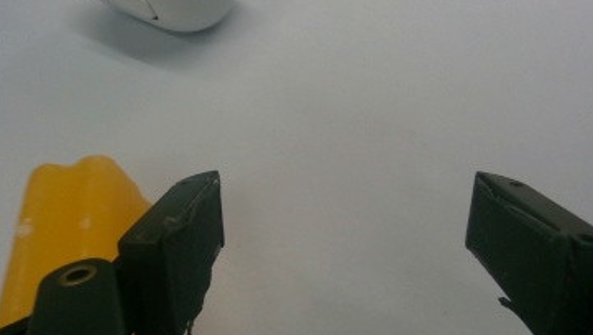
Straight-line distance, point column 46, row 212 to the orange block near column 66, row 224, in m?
0.010
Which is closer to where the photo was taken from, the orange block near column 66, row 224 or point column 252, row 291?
orange block near column 66, row 224
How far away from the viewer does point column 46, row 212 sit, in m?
0.128
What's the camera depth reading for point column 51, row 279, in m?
0.065
